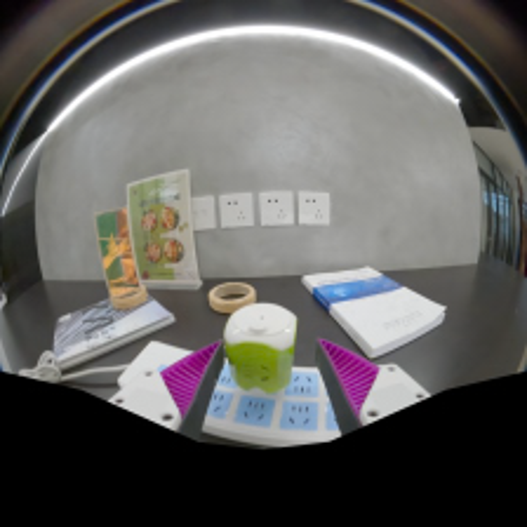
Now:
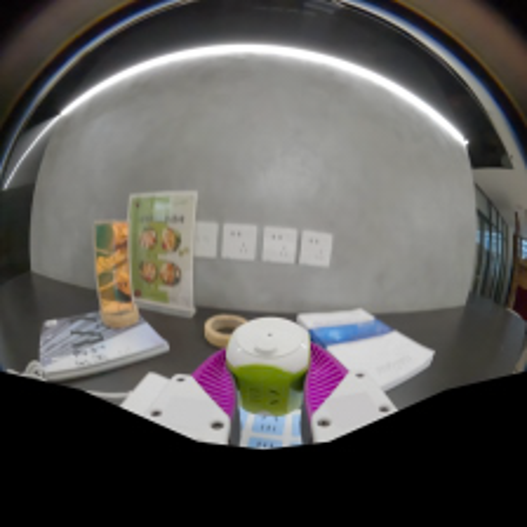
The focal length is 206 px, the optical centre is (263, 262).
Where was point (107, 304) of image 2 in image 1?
[115, 289]
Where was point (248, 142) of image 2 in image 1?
[233, 115]
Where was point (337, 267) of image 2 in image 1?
[338, 225]
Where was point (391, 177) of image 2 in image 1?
[383, 133]
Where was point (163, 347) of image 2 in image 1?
[168, 319]
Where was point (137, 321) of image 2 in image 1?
[145, 300]
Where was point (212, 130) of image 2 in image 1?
[197, 110]
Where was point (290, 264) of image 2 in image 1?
[290, 226]
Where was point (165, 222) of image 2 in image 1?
[163, 202]
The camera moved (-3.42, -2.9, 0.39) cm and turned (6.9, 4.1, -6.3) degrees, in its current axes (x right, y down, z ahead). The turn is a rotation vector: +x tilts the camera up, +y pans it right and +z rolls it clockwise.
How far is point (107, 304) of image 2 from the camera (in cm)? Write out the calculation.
Match in image 1: (115, 289)
Lens distortion: too large to triangulate
Depth by eye ≈ 34.6 cm
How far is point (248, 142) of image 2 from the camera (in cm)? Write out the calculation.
Match in image 1: (233, 115)
Lens distortion: too large to triangulate
Depth by eye ≈ 50.1 cm
